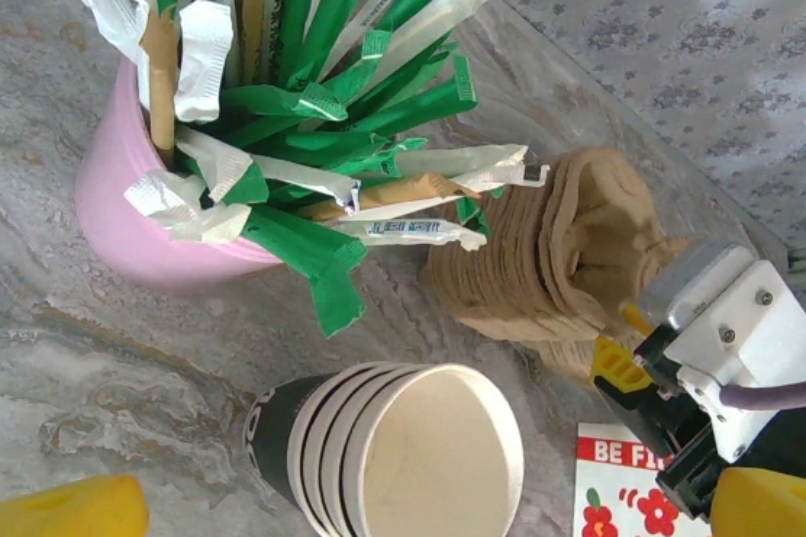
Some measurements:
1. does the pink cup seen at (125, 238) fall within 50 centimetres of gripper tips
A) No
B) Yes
B
